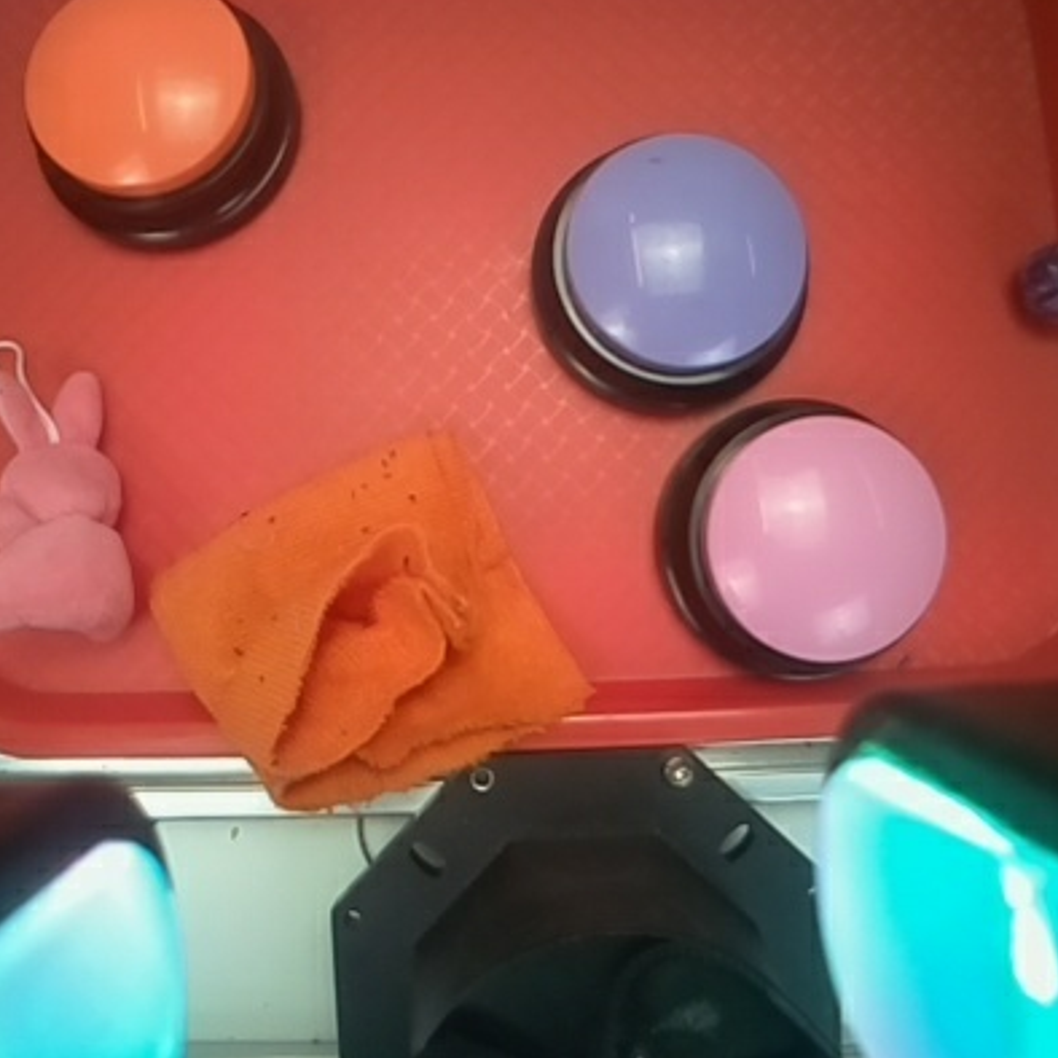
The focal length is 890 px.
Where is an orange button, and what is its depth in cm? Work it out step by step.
Location: (138, 87)
Endpoints: (61, 165), (223, 3)
Span in pixels = √((223 − 61)² + (165 − 3)²) = 229 px
Real span ≈ 6.5 cm
Distance from the camera = focal length × real span ÷ span in pixels = 890 × 6.5 ÷ 229 = 25.3 cm
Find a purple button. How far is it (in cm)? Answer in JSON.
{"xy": [680, 261], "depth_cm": 25.4}
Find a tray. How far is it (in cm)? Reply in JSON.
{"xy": [879, 25], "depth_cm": 29.4}
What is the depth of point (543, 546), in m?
0.274
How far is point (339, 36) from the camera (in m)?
0.285
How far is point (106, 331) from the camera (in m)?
0.275
